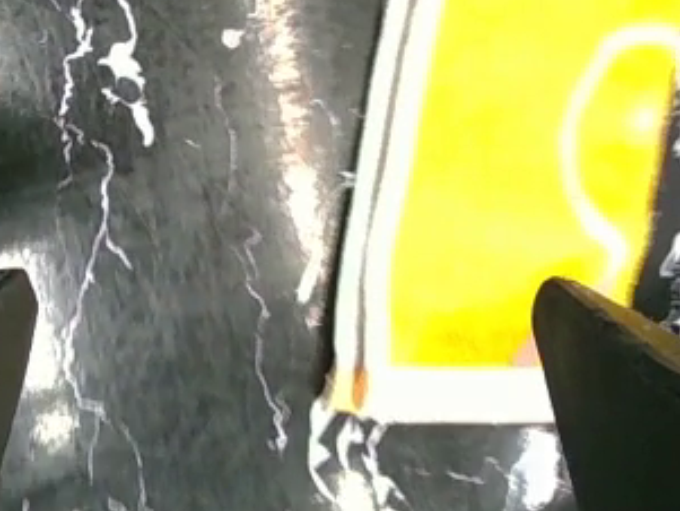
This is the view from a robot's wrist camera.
Is pixel <10, 324> more distant from the camera than 300 mm? (Y/N)
N.
Is pixel <633, 380> more distant from the camera than 200 mm? (Y/N)
N.
Is pixel <570, 408> more distant from the camera than 87 mm? (Y/N)
Y.
